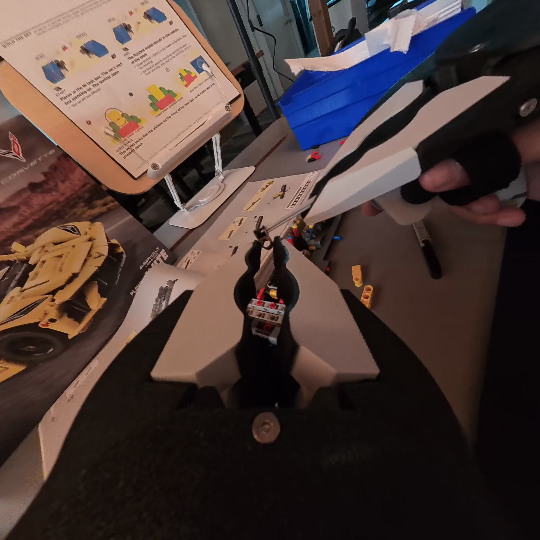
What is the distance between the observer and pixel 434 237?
8.38 inches

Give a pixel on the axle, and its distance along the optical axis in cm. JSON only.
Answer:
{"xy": [287, 218], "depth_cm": 14.2}

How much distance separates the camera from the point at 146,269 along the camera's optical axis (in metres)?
0.390

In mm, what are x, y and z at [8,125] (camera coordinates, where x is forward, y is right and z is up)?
(264, -305, 169)

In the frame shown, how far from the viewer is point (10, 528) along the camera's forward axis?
22.1cm

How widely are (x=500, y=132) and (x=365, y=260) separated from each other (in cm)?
14.1

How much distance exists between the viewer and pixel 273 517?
0.038 meters

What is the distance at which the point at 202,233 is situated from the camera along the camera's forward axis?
1.491 feet

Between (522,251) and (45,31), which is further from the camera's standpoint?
(45,31)

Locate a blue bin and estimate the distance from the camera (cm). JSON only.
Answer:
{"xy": [344, 96], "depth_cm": 38.0}

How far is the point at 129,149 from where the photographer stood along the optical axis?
0.383 m

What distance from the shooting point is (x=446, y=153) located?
4.07 inches

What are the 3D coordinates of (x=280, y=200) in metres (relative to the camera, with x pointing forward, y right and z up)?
(0.390, 0.018, 0.119)

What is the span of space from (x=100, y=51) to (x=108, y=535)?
1.891 ft

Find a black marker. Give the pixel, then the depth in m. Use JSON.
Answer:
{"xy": [426, 251], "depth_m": 0.198}

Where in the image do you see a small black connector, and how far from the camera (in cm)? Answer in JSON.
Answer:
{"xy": [265, 239], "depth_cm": 14.3}

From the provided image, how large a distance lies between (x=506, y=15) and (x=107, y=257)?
0.445 metres

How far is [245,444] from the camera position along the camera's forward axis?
4.7 cm

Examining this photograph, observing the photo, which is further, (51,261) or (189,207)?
(189,207)

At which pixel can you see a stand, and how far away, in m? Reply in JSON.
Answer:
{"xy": [207, 197], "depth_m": 0.549}

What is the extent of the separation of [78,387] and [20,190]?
26.4 cm

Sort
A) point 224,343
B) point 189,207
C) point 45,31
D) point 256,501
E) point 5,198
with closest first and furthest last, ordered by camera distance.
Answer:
point 256,501
point 224,343
point 5,198
point 45,31
point 189,207
